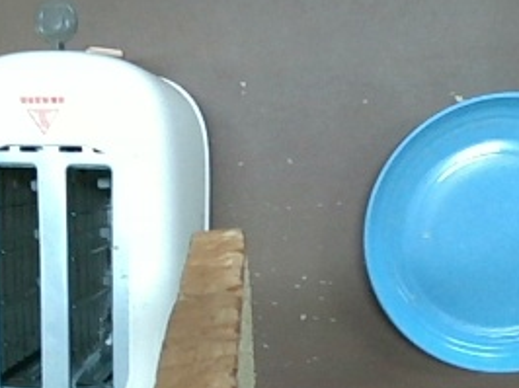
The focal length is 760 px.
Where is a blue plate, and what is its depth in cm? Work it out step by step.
Pixel: (508, 213)
Opposite edges: (508, 94), (508, 371)
Apparent size = 371 - 94 = 277 px
True size ≈ 19.6 cm
Distance from the camera = focal length * true size / apparent size = 760 * 19.6 / 277 = 53.8 cm
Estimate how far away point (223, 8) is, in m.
0.539
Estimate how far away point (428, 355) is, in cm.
57.4
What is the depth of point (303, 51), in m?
0.541
